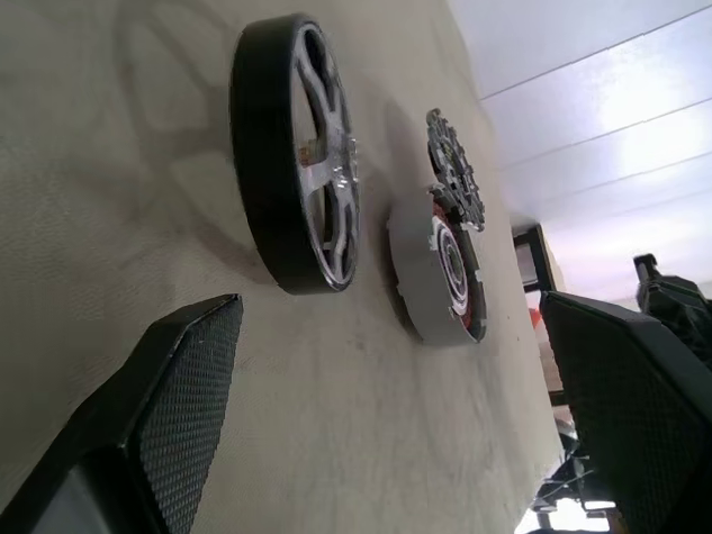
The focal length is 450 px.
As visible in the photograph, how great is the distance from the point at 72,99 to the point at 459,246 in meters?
0.22

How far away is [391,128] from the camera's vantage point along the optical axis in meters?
0.30

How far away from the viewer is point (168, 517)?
0.06 metres

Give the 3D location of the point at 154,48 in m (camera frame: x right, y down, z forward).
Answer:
(-0.057, -0.062, 0.123)

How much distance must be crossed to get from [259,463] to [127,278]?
0.199 ft

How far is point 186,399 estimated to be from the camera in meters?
0.07

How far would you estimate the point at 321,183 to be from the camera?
0.14 metres

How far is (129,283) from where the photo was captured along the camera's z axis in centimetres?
10.0

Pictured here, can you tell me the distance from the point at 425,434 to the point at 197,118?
182 mm

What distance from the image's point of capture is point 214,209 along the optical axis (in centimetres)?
12.9

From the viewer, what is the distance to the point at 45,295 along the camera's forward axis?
8.5cm

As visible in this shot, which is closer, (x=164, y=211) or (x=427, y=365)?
(x=164, y=211)

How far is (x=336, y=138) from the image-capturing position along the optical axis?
15.6 cm

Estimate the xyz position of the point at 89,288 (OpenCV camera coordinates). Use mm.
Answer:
(-56, 5, 92)

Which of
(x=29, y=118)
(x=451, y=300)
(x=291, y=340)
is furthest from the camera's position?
(x=451, y=300)

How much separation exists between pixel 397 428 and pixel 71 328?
0.15 metres

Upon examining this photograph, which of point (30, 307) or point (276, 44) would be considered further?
point (276, 44)

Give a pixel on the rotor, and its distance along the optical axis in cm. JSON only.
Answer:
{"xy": [299, 166], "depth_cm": 11.4}
